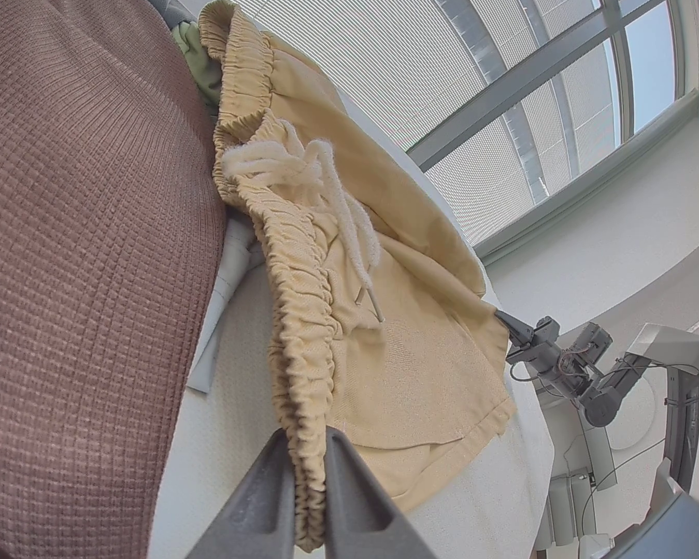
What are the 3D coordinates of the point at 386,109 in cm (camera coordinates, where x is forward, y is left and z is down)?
(123.0, -20.7, -85.0)

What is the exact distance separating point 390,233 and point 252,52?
0.525 ft

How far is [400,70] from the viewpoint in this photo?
107.6cm

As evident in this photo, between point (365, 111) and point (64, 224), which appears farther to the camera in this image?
point (365, 111)

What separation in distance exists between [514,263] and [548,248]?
293 millimetres

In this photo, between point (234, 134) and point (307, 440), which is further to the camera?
point (234, 134)

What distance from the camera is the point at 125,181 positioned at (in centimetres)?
6.0

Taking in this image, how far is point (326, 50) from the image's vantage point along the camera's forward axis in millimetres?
924

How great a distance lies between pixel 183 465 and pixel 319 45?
1.32 m

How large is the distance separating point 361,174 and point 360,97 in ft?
4.12

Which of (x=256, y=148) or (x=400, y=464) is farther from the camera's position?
(x=400, y=464)

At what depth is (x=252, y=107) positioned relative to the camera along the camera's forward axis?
0.413 feet

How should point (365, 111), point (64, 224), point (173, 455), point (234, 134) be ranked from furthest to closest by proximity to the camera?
1. point (365, 111)
2. point (234, 134)
3. point (173, 455)
4. point (64, 224)

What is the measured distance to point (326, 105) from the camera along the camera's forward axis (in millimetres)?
143

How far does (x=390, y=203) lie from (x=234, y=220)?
121 mm

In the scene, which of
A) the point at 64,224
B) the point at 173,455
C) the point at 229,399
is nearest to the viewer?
the point at 64,224

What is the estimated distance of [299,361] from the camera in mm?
74

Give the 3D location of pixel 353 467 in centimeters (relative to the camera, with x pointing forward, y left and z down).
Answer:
(6.2, -0.3, 5.0)

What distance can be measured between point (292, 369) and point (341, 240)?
0.07m

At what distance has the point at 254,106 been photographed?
0.414 feet

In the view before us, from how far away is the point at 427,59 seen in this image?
1.05 meters

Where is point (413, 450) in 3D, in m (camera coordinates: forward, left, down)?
(0.142, -0.041, 0.101)

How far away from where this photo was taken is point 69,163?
0.138ft
